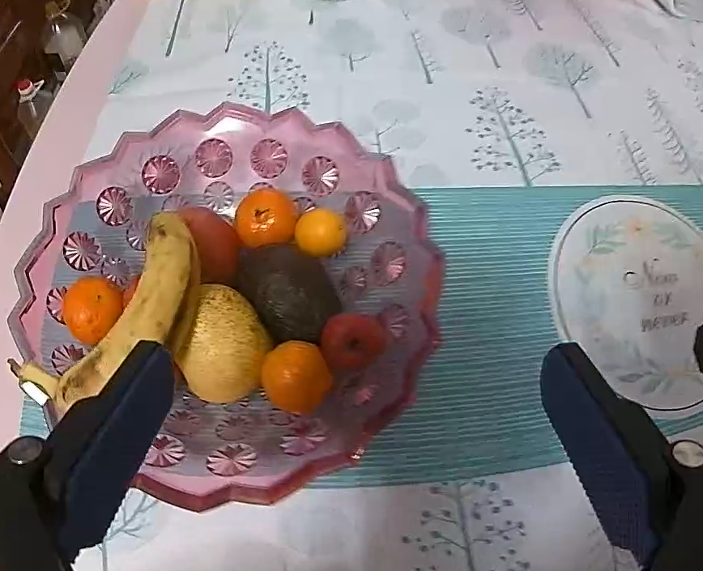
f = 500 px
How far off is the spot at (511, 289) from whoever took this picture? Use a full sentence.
The distance between the lens and the spot at (511, 289) is 36.4 cm.
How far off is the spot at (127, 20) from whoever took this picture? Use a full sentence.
The distance between the lens and the spot at (127, 20) is 52.1 cm.
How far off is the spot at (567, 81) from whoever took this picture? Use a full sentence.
The distance between the lens and the spot at (567, 81) is 47.8 cm.
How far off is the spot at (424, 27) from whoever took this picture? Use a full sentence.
The distance between the lens and the spot at (424, 27) is 51.1 cm.
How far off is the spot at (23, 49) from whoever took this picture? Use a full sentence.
The distance between the lens and the spot at (23, 49) is 121.5 cm.
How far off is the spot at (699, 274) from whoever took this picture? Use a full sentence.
The distance between the lens and the spot at (699, 274) is 37.0 cm.
